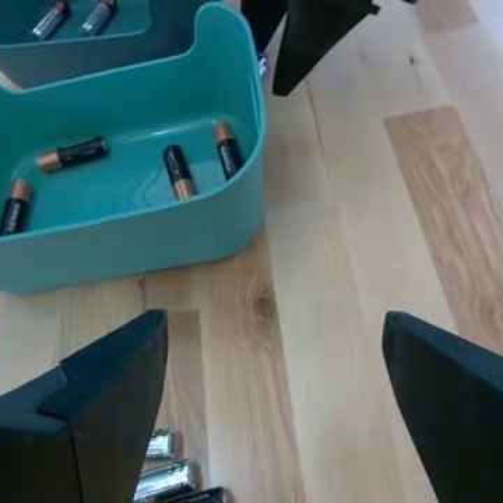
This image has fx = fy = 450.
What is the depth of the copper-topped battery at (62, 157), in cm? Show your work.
True size: about 5.1 cm
Opposite edges: (38, 164), (107, 145)
Size in pixels = sqrt((107 - 38)^2 + (164 - 145)^2) = 72 px
Depth = focal length * true size / size in pixels = 450 * 5.1 / 72 = 31.9 cm
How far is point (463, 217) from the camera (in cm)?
25.3
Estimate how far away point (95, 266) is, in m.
0.243
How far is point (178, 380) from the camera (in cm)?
23.7
